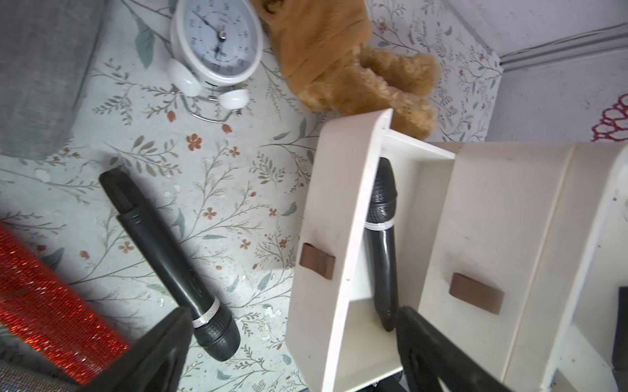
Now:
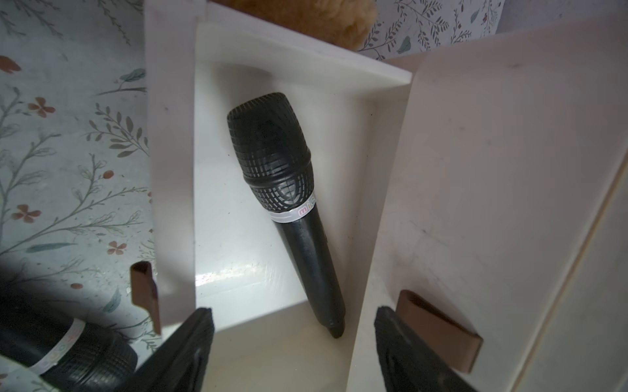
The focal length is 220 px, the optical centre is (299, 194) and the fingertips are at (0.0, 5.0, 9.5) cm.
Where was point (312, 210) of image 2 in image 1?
[392, 226]
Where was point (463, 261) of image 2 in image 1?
[492, 250]
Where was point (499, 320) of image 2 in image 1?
[513, 280]
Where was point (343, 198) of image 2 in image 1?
[400, 222]
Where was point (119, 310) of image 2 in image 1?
[235, 291]
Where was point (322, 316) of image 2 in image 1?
[383, 308]
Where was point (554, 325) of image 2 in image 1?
[539, 277]
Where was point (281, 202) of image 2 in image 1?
[379, 217]
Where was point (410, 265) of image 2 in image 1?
[458, 258]
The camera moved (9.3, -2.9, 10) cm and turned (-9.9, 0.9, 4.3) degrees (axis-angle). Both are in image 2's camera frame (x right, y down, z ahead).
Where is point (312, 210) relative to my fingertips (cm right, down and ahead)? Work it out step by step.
Match in image 1: (392, 226)
Lens distortion: small
Corrected for the turn = (392, 226) rotated by (9.9, -0.9, -4.3) degrees = (388, 181)
Disparity in x = 388 - 312 = 76 px
Pixels from centre = 388 - 299 = 89 px
Depth = (focal length * move right - pixels from centre * move ahead) / disparity = (220 * 9.3 - 89 * 10) / 76 = (2046 - 890) / 76 = 1156 / 76 = 15.2 cm
Right of the camera = (x - centre x) * depth / focal length = (312 - 299) * 15.2 / 220 = 0.9 cm
Down from the camera = (y - centre y) * depth / focal length = (210 - 194) * 15.2 / 220 = 1.1 cm
Offset = (right, down, depth) - fingertips = (0.9, 1.1, 15.2) - (0.0, 5.0, 9.5) = (0.9, -3.9, 5.7) cm
Between the fingers? no
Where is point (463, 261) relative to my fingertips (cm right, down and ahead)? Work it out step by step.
Match in image 1: (492, 250)
Lens distortion: small
Corrected for the turn = (492, 250) rotated by (9.9, -0.9, -4.3) degrees = (484, 197)
Disparity in y = 197 - 261 = -64 px
Pixels from centre = 197 - 194 = 3 px
Depth = (focal length * move down - pixels from centre * move ahead) / disparity = (220 * (-2.9) - 3 * 10) / (-64) = (-638 - 30) / (-64) = -668 / (-64) = 10.4 cm
Right of the camera ≈ 7.8 cm
Down from the camera ≈ 3.0 cm
Offset = (right, down, depth) - fingertips = (7.8, 3.0, 10.4) - (0.0, 5.0, 9.5) = (7.8, -2.0, 0.9) cm
Between the fingers? no
